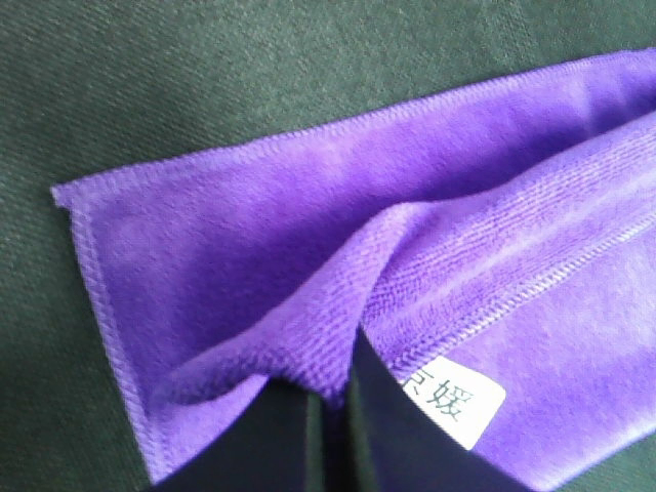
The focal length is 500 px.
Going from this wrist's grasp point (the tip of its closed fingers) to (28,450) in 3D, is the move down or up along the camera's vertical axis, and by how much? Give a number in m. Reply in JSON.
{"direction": "down", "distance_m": 0.027}

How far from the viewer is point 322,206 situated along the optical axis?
0.16 meters

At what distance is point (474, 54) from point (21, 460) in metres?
0.19

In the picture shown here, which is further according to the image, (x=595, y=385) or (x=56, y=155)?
(x=595, y=385)

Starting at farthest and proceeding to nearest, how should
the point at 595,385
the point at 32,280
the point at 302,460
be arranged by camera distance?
the point at 595,385, the point at 32,280, the point at 302,460

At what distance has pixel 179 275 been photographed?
0.14 metres

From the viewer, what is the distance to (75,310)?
136 millimetres

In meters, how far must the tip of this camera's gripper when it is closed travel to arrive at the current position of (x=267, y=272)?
0.04

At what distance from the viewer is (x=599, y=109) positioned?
0.20m

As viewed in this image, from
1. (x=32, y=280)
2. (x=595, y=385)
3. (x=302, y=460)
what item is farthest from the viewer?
(x=595, y=385)

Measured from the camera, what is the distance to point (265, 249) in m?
0.15

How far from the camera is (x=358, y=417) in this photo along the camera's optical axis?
0.252 feet

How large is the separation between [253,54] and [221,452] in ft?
0.39

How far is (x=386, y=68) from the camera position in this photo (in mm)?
170

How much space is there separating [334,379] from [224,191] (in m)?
0.08

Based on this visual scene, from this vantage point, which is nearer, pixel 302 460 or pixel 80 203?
pixel 302 460

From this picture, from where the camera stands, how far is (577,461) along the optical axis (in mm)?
198

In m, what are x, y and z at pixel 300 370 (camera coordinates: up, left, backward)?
(-0.026, 0.005, -0.090)

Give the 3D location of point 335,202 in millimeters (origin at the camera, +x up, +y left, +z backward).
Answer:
(7, -3, -162)

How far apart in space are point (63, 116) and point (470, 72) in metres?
0.13

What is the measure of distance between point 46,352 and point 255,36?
4.18 inches

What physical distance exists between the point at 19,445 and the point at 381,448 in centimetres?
11.0

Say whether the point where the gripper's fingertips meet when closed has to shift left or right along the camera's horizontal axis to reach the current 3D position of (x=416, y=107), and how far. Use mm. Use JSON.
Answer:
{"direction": "right", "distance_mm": 31}

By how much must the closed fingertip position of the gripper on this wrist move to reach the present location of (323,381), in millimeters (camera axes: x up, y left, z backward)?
(4, 0, 33)

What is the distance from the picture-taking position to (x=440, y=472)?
0.06 meters

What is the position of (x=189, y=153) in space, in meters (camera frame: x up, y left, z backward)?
(0.020, 0.040, -0.147)
